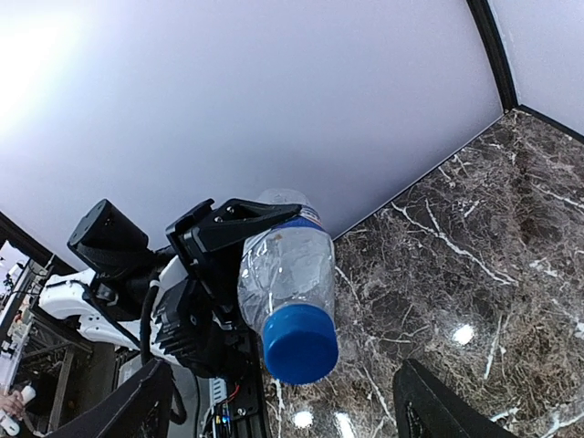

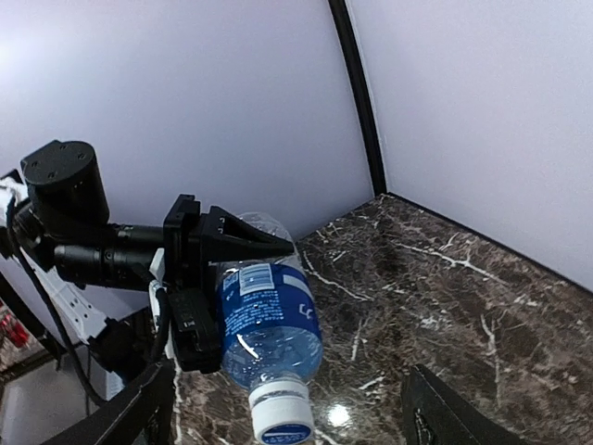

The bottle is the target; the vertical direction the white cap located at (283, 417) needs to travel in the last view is up.
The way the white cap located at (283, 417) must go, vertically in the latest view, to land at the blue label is up.
